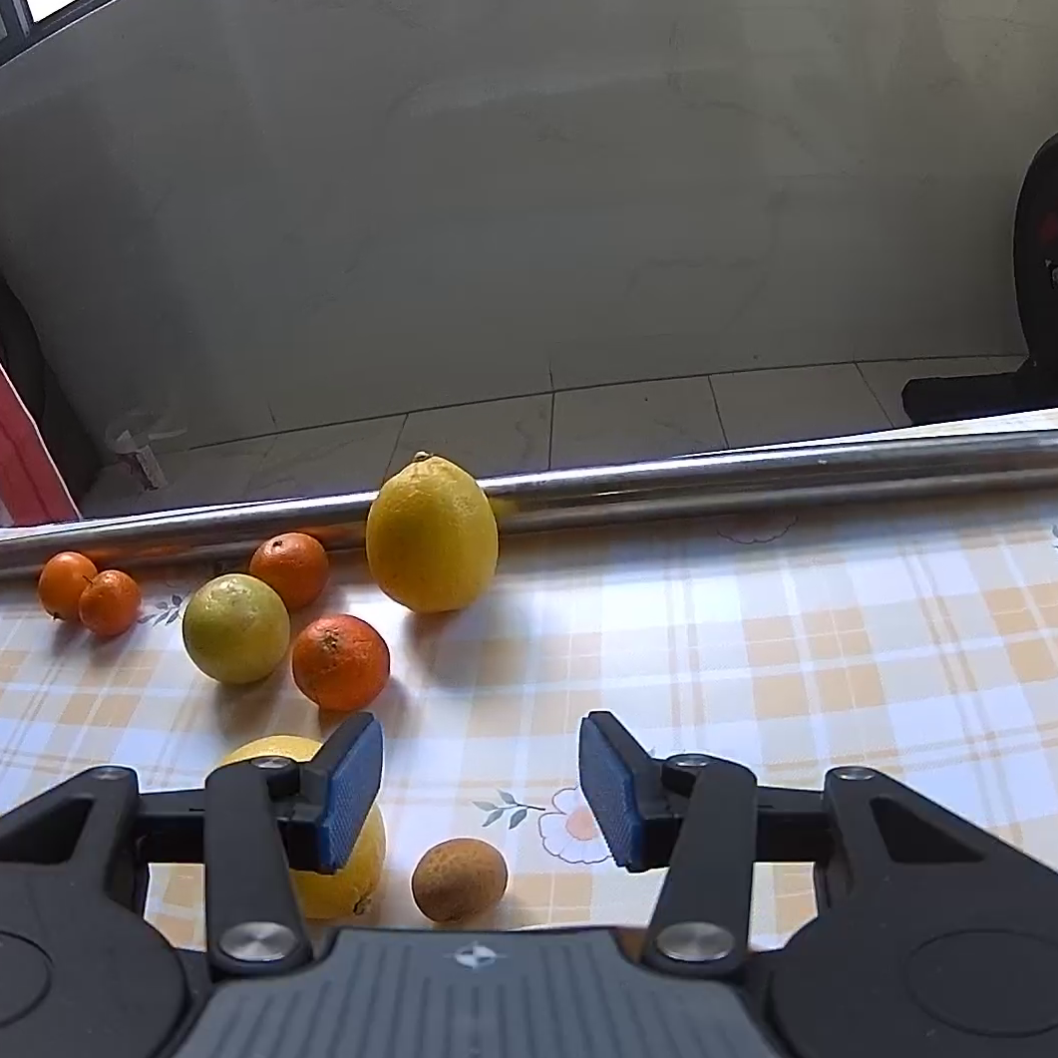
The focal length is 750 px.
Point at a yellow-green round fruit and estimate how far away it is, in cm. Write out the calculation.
Location: (233, 622)
Edge pixels: (236, 573), (236, 683)
Size in the image = 683 - 573 = 110 px
Actual size ~ 4.7 cm
Depth = focal length * actual size / size in the image = 750 * 4.7 / 110 = 32.0 cm
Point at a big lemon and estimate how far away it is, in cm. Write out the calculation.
Location: (433, 528)
Edge pixels: (396, 601), (469, 476)
Size in the image = sqrt((469 - 396)**2 + (601 - 476)**2) = 145 px
Actual size ~ 5.9 cm
Depth = focal length * actual size / size in the image = 750 * 5.9 / 145 = 30.5 cm
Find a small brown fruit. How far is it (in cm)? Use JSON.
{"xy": [461, 879], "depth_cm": 20.4}
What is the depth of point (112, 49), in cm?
102.6
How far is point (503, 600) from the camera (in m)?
0.322
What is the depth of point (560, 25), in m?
0.964
